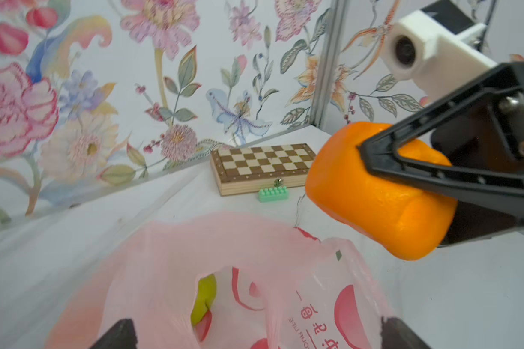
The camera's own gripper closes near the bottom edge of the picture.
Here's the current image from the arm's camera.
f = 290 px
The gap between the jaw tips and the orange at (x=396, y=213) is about 8 cm.
